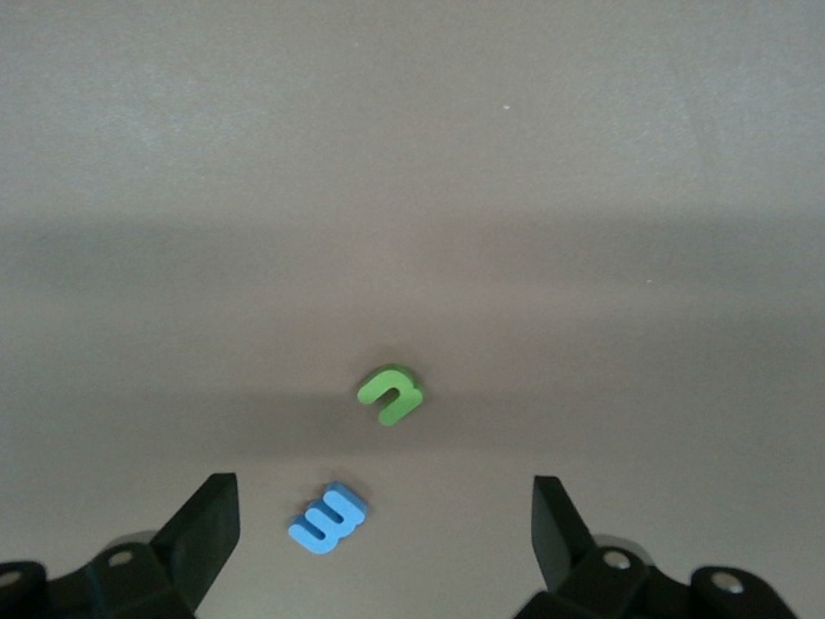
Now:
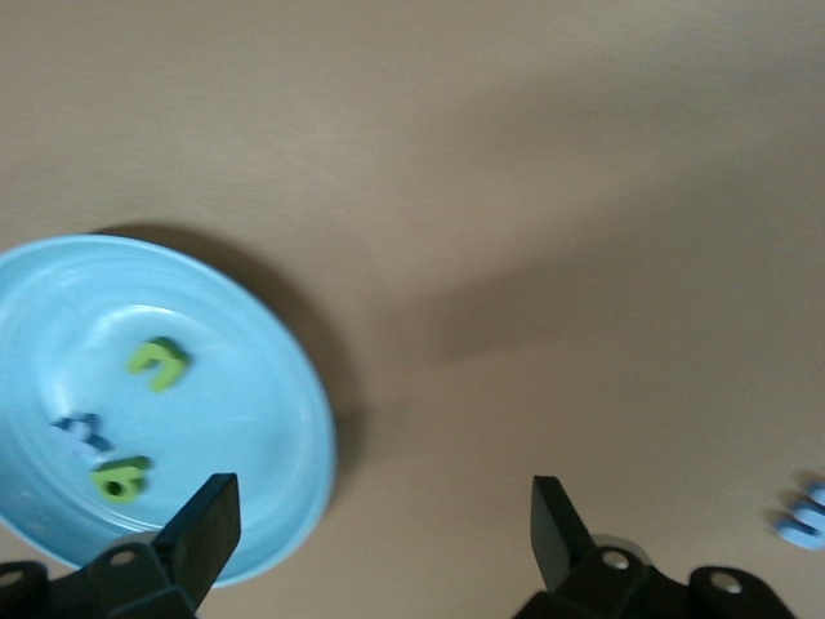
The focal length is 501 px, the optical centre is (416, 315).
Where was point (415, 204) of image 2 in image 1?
out of view
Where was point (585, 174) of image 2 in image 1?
[125, 57]
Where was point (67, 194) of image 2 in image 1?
out of view
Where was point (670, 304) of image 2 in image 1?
[203, 236]
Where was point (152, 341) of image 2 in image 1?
out of view
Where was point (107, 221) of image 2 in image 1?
out of view
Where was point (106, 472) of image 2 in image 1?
out of view
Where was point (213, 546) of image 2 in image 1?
on the gripper
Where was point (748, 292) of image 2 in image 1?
[284, 248]
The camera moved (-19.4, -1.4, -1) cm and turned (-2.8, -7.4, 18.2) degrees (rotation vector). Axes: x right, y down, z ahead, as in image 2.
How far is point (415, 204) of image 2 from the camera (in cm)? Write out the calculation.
In image 1: out of view, so can't triangulate
Depth by eye ≈ 22.9 cm
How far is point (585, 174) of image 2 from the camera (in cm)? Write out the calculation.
In image 1: (125, 57)
Lens distortion: small
Without the rotation = (125, 57) rotated by (2.8, 7.4, -18.2) degrees = (136, 135)
Shift in x = 136 − 585 = -449 px
Pixels from centre = 136 − 416 = -280 px
Depth = (focal length × move right − pixels from centre × move ahead) ÷ shift = (501 × (-19.4) − (-280) × (-1)) ÷ (-449) = (-9719.4 − 280) ÷ (-449) = -9999.4 ÷ (-449) = 22.3 cm
